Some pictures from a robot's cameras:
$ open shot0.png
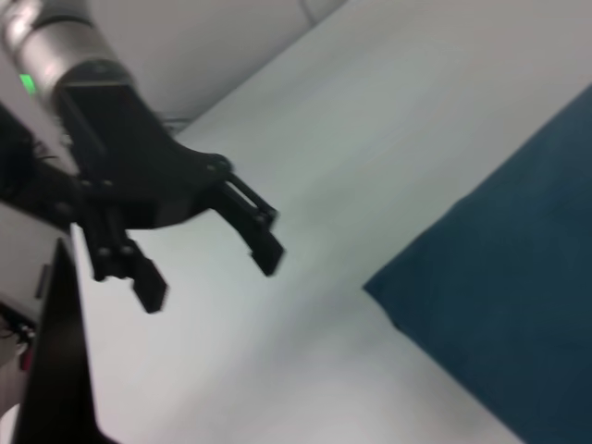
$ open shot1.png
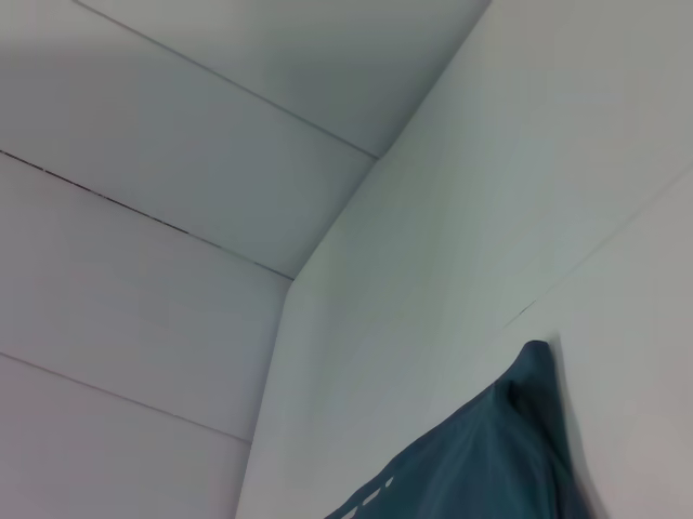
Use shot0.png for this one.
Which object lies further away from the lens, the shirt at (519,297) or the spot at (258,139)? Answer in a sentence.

Between the spot at (258,139) and the shirt at (519,297), the one that lies farther from the camera is the spot at (258,139).

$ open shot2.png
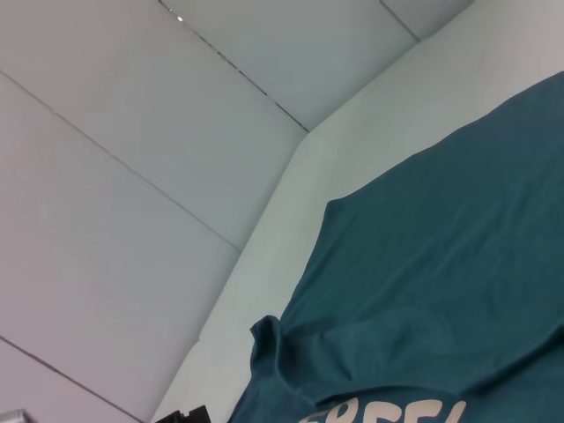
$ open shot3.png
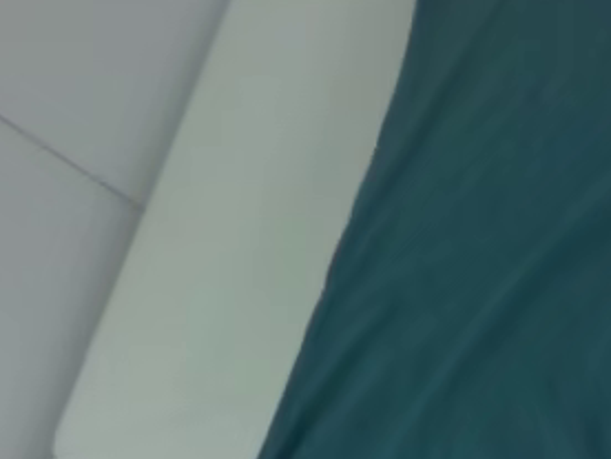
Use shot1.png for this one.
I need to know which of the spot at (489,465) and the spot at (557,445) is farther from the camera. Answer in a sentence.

Ranking the spot at (489,465) and the spot at (557,445) by depth, the farther comes out as the spot at (489,465).

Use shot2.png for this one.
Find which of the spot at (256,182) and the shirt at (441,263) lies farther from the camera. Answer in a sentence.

Between the spot at (256,182) and the shirt at (441,263), the greater distance from the camera belongs to the spot at (256,182).

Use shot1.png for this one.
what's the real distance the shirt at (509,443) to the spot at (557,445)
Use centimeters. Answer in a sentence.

Going straight from the shirt at (509,443) to the spot at (557,445) covers 5.5 cm.

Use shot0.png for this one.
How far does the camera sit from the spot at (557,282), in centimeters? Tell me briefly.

The spot at (557,282) is at a depth of 33.4 cm.

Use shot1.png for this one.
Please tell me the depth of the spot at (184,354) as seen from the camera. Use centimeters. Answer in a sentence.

The spot at (184,354) appears at a camera distance of 115.7 cm.

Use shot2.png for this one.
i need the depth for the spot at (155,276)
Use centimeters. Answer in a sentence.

The z-distance from the camera to the spot at (155,276) is 98.7 cm.

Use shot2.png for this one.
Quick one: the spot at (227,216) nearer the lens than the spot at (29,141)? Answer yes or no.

No

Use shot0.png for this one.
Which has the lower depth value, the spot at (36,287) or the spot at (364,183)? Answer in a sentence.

Looking at the spot at (36,287) and the spot at (364,183), the camera sits closer to the spot at (364,183).

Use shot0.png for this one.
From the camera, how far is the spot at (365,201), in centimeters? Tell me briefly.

The spot at (365,201) sits 47.1 cm from the camera.

